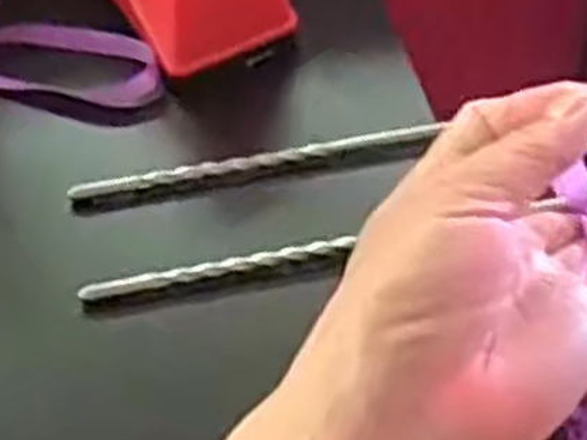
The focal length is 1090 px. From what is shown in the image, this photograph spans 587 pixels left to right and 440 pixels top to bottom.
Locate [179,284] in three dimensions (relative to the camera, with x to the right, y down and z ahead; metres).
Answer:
(-0.040, 0.023, 0.385)

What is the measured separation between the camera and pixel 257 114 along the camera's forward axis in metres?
0.53

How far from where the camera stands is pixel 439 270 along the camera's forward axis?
0.29 meters

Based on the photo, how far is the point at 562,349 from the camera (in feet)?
1.01

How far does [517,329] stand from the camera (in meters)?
0.30

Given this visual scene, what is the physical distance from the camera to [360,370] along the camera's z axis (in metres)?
0.28

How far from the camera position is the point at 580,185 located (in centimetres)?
39.9

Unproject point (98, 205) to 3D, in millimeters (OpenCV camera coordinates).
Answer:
(-76, -6, 418)

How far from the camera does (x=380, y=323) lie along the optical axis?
0.28m

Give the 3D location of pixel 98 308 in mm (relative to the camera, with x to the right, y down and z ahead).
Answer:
(-70, 31, 388)

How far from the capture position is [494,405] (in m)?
0.28

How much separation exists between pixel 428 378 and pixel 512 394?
0.99 inches

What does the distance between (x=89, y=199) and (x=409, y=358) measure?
0.585 ft

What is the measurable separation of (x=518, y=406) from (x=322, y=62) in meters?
0.22

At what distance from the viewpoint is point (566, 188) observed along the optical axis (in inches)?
15.74
